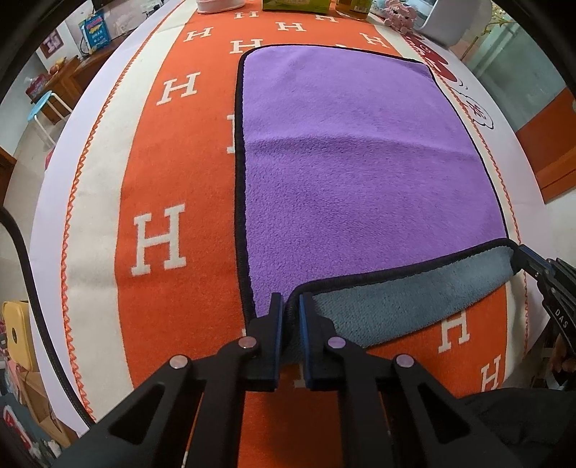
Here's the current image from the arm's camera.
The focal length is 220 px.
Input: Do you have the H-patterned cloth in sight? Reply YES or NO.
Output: YES
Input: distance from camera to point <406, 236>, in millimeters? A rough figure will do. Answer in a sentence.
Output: That's 150 millimetres.
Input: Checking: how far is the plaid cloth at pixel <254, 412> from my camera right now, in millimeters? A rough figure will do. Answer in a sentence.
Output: I'd need a view that shows the plaid cloth, and this one doesn't.
